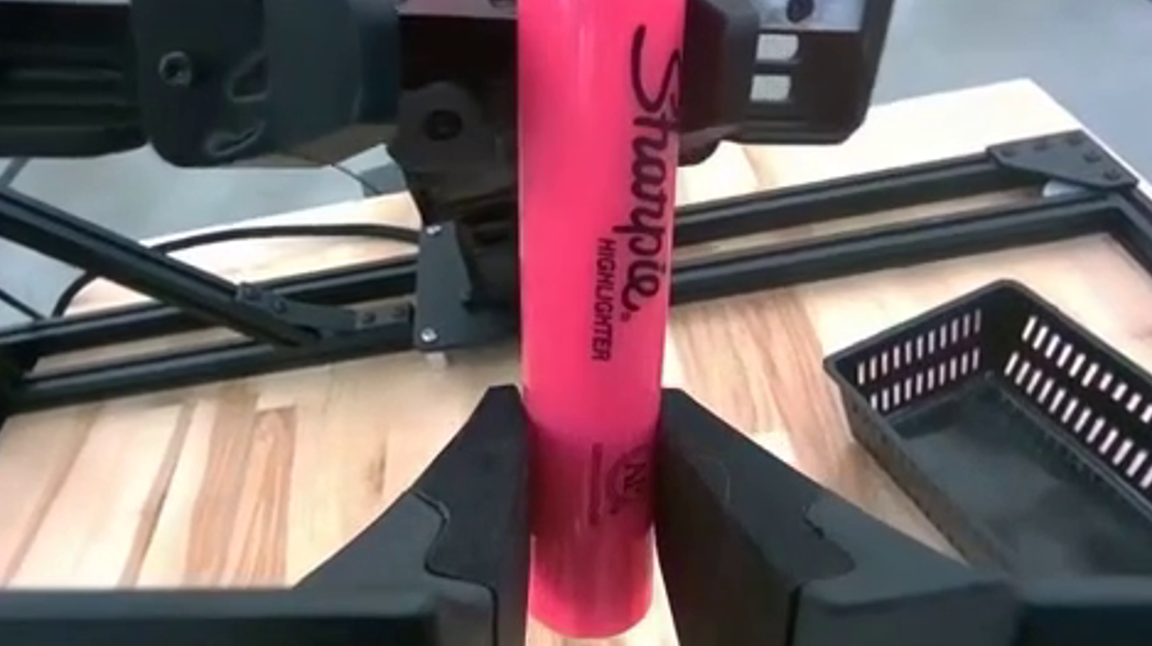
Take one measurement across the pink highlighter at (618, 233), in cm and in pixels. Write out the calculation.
True size ≈ 1.6 cm
Edge pixels: (522, 232), (672, 235)
Apparent size = sqrt((672 - 522)^2 + (235 - 232)^2) = 150 px
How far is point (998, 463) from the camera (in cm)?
38.1
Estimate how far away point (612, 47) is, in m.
0.077
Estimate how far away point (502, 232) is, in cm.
46.9
